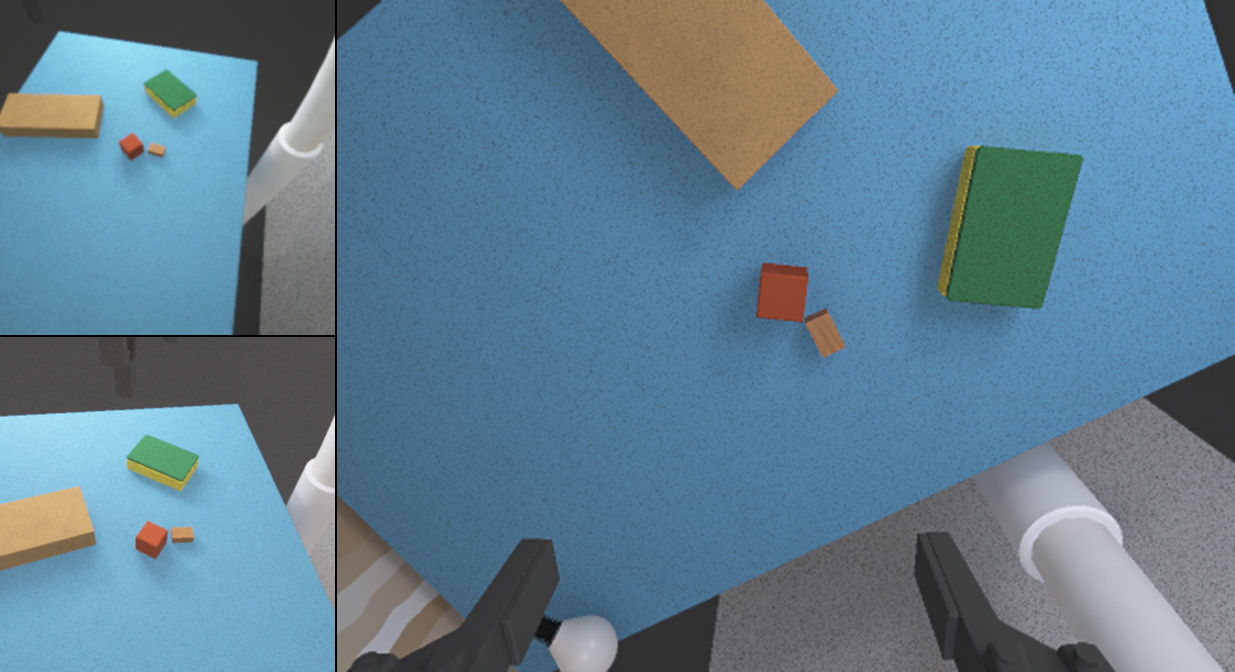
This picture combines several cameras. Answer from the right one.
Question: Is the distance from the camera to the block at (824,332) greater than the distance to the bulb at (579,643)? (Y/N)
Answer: N

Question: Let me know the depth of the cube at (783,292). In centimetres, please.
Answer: ~40.3 centimetres

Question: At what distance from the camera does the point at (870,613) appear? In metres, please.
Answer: ~0.841 metres

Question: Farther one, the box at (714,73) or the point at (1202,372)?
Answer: the point at (1202,372)

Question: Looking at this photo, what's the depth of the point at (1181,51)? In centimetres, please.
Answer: ~38.4 centimetres

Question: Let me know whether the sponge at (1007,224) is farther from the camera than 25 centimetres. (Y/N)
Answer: Y

